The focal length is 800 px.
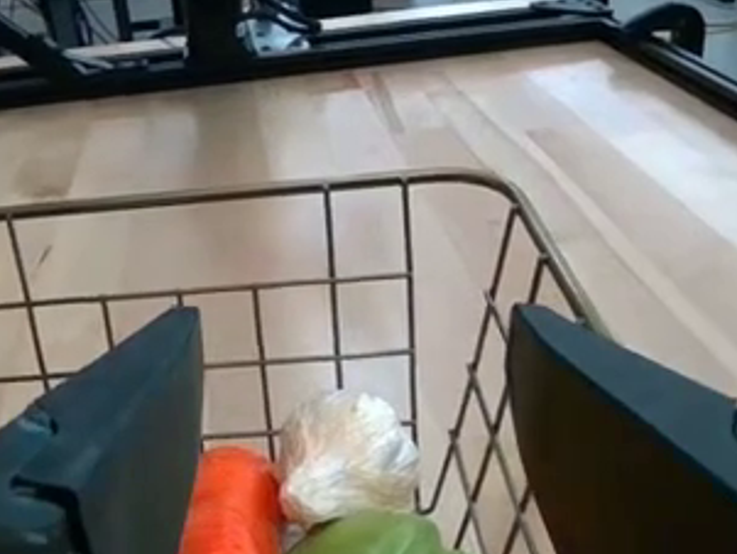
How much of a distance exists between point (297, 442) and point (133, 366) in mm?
129

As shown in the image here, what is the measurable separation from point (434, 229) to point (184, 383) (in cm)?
40.0

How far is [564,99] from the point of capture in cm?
66.2

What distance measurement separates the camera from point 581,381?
0.290ft

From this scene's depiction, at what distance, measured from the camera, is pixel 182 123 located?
0.66 m

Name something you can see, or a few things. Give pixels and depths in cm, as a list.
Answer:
- garlic (344, 449): 20.1 cm
- carrot (228, 535): 17.8 cm

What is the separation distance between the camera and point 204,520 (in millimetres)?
181

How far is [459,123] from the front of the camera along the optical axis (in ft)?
2.05

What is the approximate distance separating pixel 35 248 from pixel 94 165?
0.13 meters

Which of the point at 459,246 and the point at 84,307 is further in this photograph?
the point at 459,246

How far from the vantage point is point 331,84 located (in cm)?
72.9

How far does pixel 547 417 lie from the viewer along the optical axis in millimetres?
98

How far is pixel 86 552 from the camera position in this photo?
0.06m

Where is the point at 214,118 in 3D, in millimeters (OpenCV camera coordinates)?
(-134, -136, 667)

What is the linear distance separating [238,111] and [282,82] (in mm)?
85

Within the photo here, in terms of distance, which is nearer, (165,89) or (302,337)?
(302,337)

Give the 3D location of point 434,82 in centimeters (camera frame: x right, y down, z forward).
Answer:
(5.8, -17.6, 71.9)

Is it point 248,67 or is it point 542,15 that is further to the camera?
point 542,15
